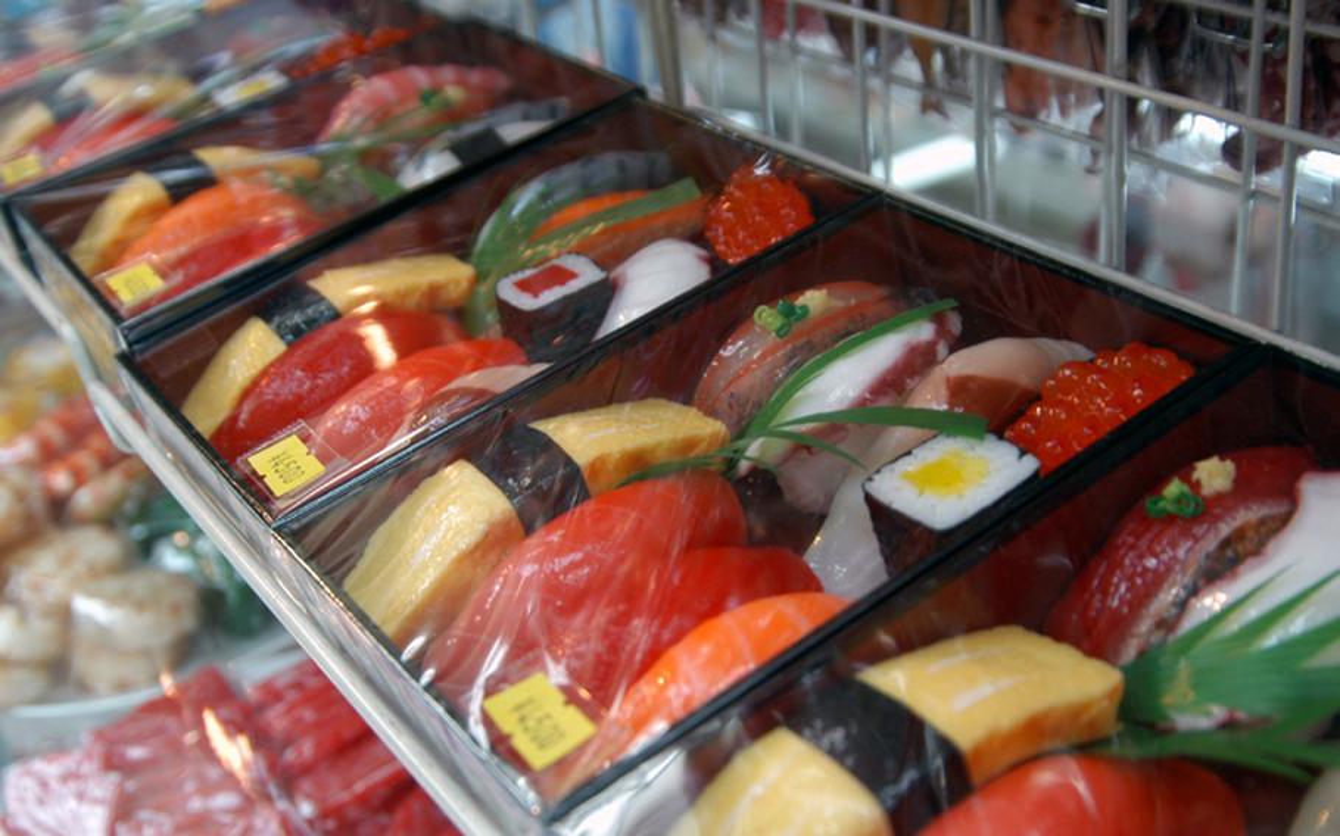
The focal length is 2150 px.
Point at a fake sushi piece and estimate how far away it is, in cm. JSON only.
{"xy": [610, 592], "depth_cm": 41.6}
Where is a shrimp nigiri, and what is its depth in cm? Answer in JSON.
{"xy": [413, 94], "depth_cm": 63.5}
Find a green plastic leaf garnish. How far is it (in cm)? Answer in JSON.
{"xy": [530, 253], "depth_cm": 54.2}
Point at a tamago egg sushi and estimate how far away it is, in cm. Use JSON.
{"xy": [940, 489], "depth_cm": 41.4}
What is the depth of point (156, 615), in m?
0.648
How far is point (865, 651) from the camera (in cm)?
38.5
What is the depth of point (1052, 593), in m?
0.406
